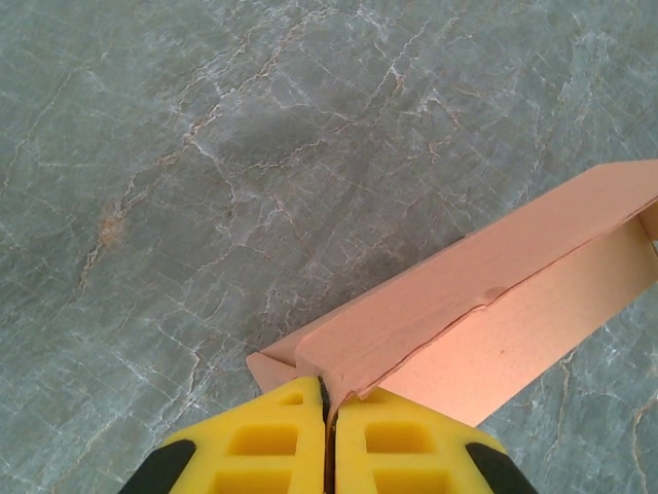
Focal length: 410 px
Prompt: Going 79mm along the direction the fingers point: short of the salmon-orange shallow cardboard box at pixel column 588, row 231 still?
[a] No
[b] Yes
Response: a

Prompt: sideways + vertical offset from gripper axis to the salmon-orange shallow cardboard box
[a] 75mm left, then 26mm up
[b] 75mm left, then 26mm down
[c] 75mm right, then 26mm down
[d] 75mm right, then 26mm up
Response: d

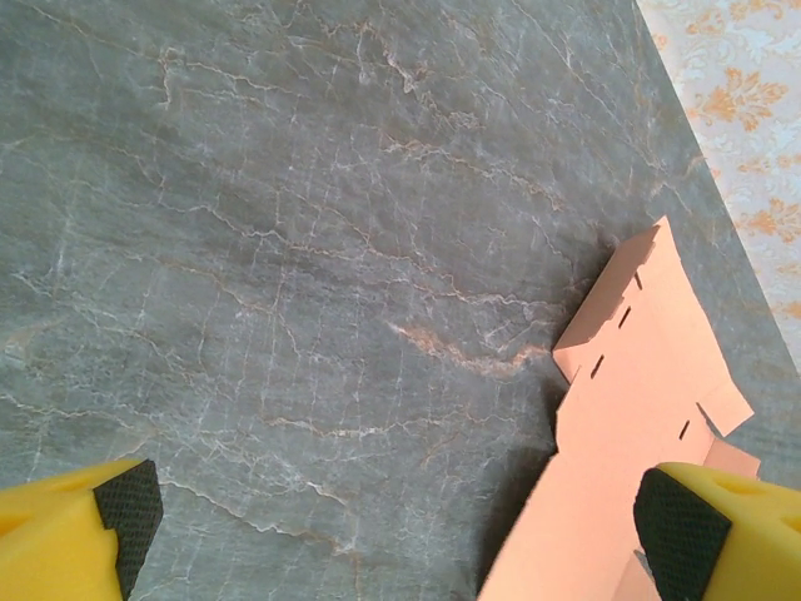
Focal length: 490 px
Prompt: Going 170mm along the direction the fingers point: short of the salmon-orange shallow cardboard box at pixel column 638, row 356 still?
[a] No
[b] Yes
Response: b

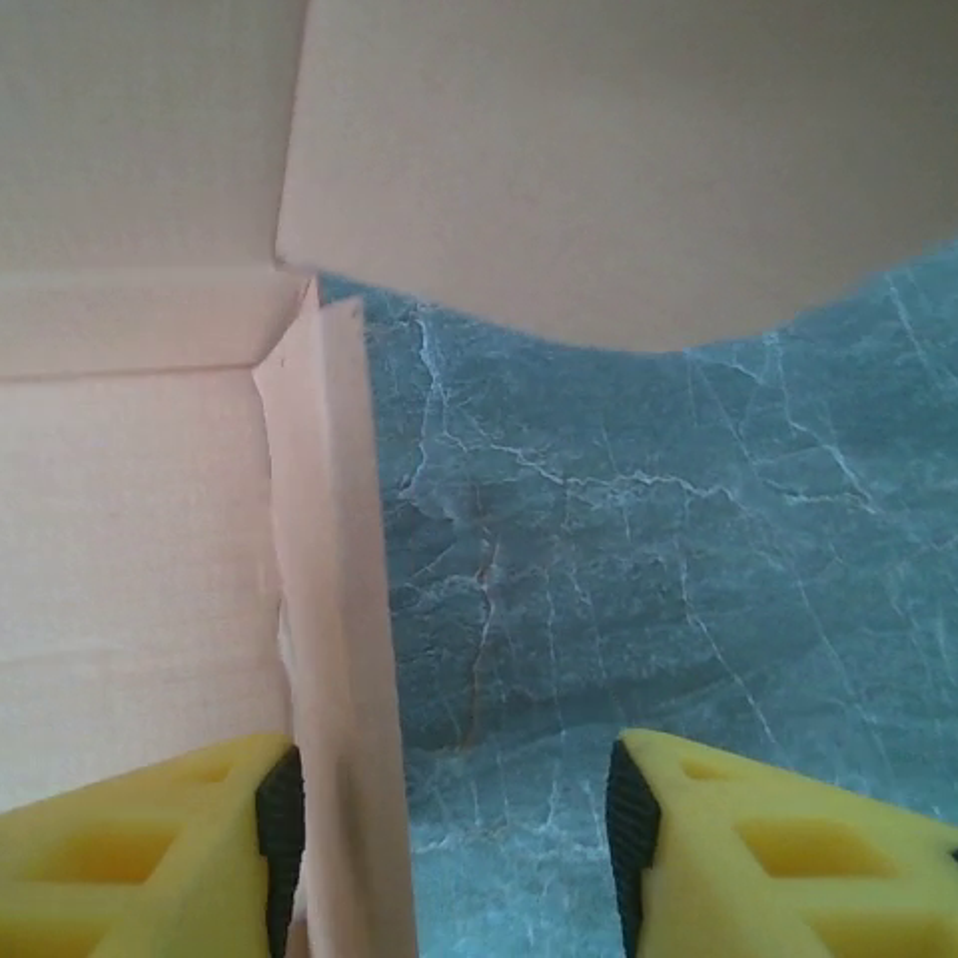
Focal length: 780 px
Prompt: Going 100mm along the direction the fingers point: short of the box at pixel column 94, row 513 still?
[a] No
[b] Yes
Response: a

